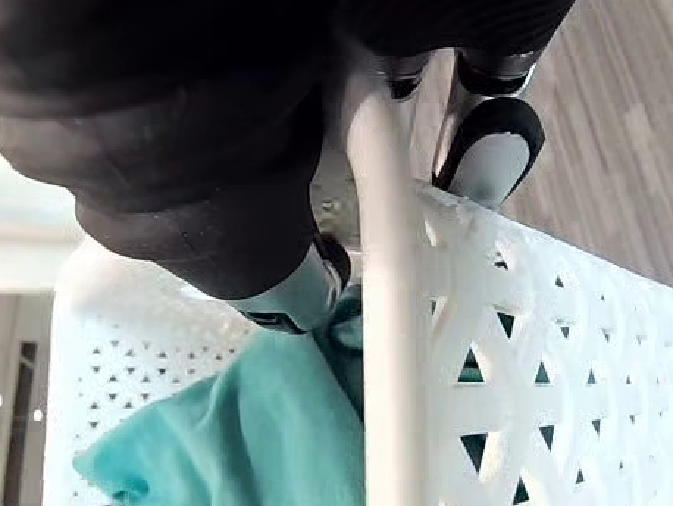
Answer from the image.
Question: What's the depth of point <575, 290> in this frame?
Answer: Maybe 11.1 centimetres.

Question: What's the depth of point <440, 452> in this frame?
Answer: Maybe 6.7 centimetres.

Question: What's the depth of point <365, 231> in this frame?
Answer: Maybe 6.8 centimetres.

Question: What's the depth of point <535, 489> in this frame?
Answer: Maybe 8.1 centimetres.

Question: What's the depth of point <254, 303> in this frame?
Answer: Maybe 8.9 centimetres.

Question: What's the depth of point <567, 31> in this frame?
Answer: Maybe 101.4 centimetres.

